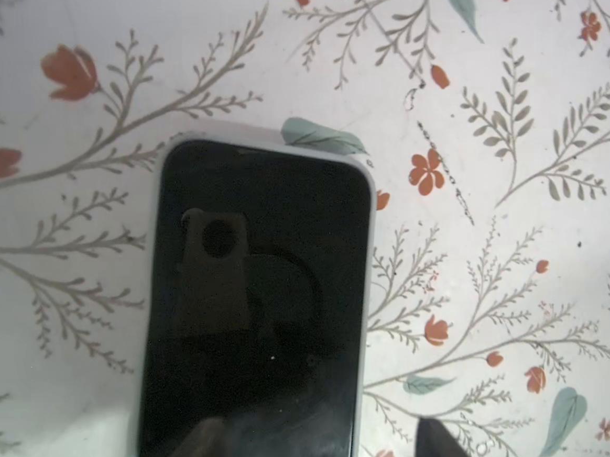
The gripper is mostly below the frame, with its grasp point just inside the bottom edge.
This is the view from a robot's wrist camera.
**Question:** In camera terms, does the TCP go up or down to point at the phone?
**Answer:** up

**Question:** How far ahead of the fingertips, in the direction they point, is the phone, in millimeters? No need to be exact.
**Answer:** 25 mm

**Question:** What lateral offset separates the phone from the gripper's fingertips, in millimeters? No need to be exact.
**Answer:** left 22 mm

